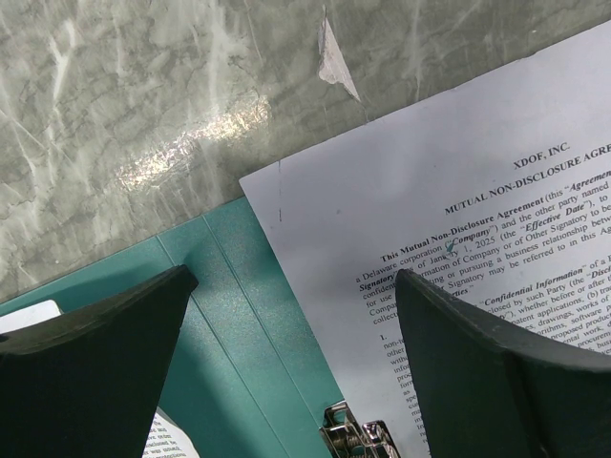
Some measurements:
Quick one: depth of the surface at (462, 252) in m? Leave out the unit. 0.145
Now find how far the surface at (206, 245) is from the surface at (136, 112). In m, please. Leave out the unit. 0.055
Work out how far the surface at (168, 154) is from the camera's viewpoint. In m, please. Leave out the unit. 0.137
